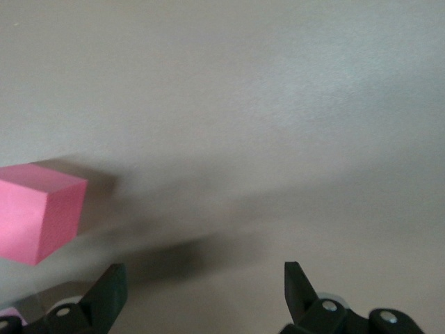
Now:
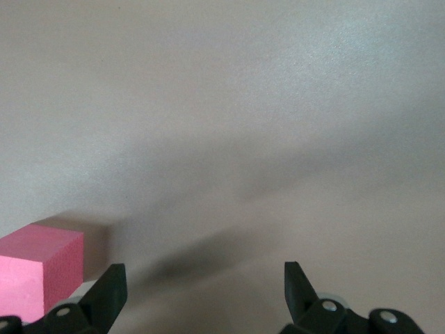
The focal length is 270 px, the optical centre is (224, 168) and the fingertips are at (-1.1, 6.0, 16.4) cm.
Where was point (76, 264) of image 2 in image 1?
[75, 212]
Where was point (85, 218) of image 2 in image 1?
[92, 164]
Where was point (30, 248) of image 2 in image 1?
[32, 180]
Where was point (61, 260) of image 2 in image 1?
[63, 200]
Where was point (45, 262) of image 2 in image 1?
[49, 195]
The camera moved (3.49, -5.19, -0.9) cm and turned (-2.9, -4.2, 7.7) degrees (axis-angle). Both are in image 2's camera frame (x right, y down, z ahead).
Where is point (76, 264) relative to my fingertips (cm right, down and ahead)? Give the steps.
Same point in image 1: (75, 212)
Lens distortion: small
With the camera's turn undone = (75, 212) rotated by (2.9, 4.2, -7.7) degrees = (107, 214)
Parallax in y = 214 - 264 = -50 px
Pixels from centre = 214 - 168 = 46 px
Depth = (focal length · move down - pixels from centre · move ahead) / parallax = (270 · (-5.19) - 46 · (-0.9)) / (-50) = (-1401.3 - (-41.4)) / (-50) = -1359.9 / (-50) = 27.2 cm
Right of the camera ≈ -15.1 cm
Down from the camera ≈ 9.9 cm
From the fingertips = (right, down, depth) - fingertips = (-15.1, 9.9, 27.2) - (-1.1, 6.0, 16.4) = (-14.0, 3.9, 10.8) cm
Would closing now pinch that exact spot? no
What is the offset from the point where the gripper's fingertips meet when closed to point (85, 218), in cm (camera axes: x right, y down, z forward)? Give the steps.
Same point in image 1: (92, 164)
Lens distortion: small
With the camera's turn undone = (92, 164) rotated by (2.9, 4.2, -7.7) degrees = (115, 167)
Parallax in y = 167 - 218 = -51 px
Pixels from centre = 167 - 168 = -1 px
Depth = (focal length · move down - pixels from centre · move ahead) / parallax = (270 · (-5.19) - (-1) · (-0.9)) / (-51) = (-1401.3 - 0.9) / (-51) = -1402.2 / (-51) = 27.5 cm
Right of the camera = (x - centre x) · depth / focal length = (85 - 224) · 27.5 / 270 = -14.2 cm
Down from the camera = (y - centre y) · depth / focal length = (218 - 168) · 27.5 / 270 = 5.1 cm
From the fingertips = (right, down, depth) - fingertips = (-14.2, 5.1, 27.5) - (-1.1, 6.0, 16.4) = (-13.1, -0.9, 11.1) cm
Would closing now pinch that exact spot? no
